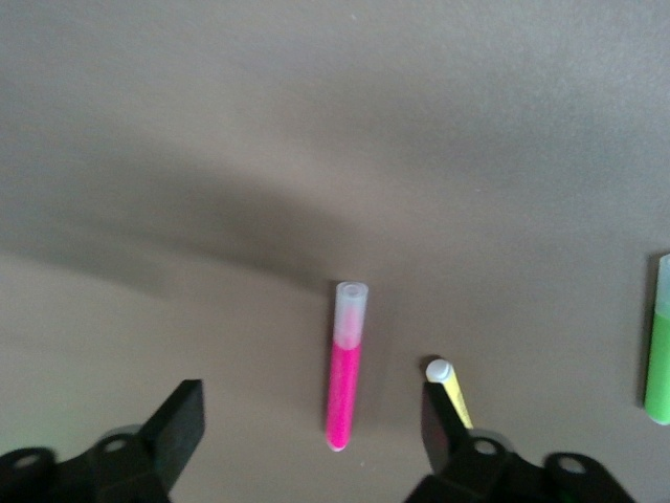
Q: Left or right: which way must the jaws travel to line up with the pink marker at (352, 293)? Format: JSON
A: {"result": "right"}
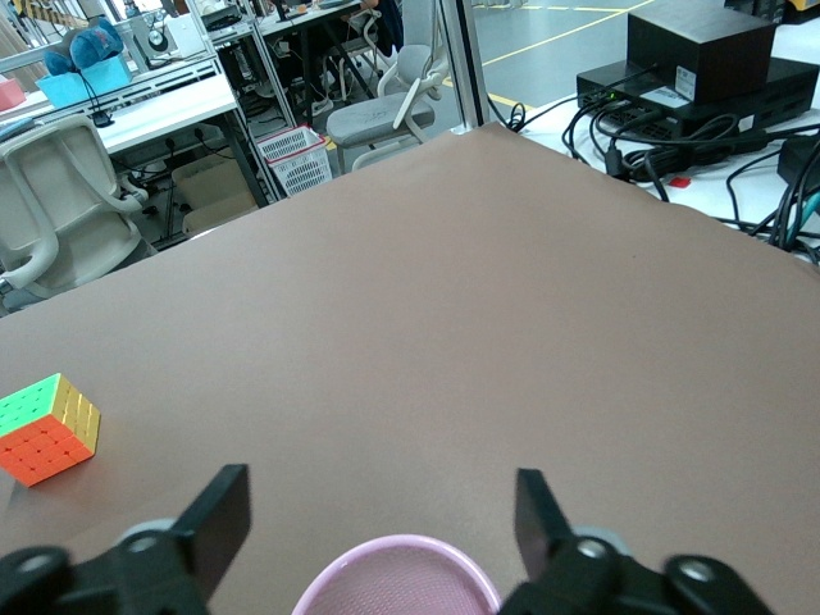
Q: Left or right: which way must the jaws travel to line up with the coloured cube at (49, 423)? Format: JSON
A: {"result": "left"}
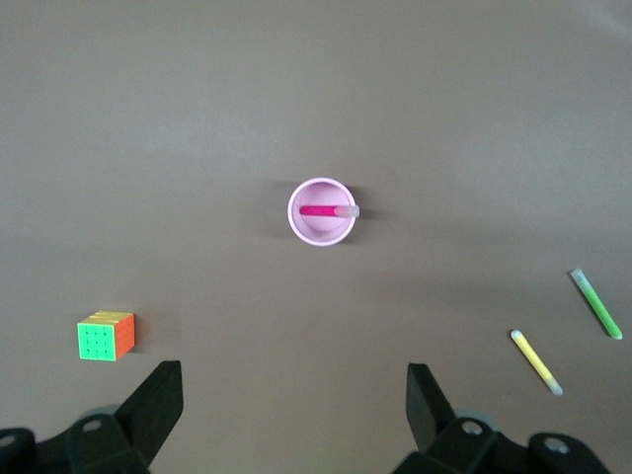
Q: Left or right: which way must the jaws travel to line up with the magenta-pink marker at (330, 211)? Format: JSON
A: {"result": "right"}
